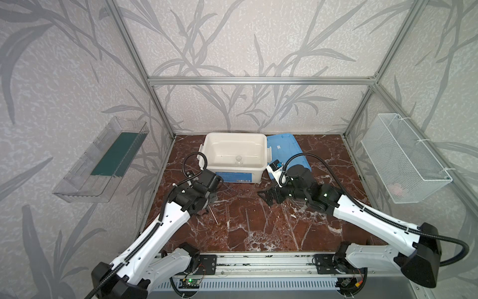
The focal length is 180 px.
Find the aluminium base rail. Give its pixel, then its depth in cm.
(300, 265), 78.6 cm
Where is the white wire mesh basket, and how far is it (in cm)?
(409, 171), 64.2 cm
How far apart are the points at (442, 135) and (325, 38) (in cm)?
60.2
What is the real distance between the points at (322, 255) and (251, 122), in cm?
82.3
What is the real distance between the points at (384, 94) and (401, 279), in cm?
81.3
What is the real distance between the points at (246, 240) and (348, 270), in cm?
40.7
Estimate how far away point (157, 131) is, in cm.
111.6
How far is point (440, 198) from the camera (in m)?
0.665
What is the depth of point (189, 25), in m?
0.791
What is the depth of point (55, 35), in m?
0.534
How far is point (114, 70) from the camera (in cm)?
76.1
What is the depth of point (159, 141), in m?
1.145
